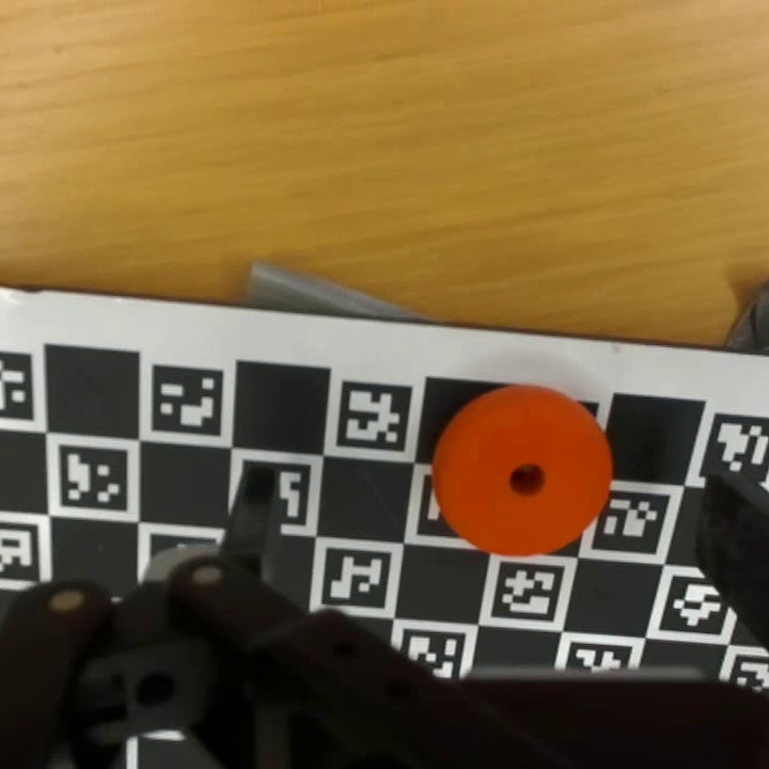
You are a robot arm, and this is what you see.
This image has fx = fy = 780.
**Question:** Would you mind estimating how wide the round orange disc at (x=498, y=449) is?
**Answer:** about 3.7 centimetres

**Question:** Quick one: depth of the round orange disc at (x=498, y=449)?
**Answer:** about 15.9 centimetres

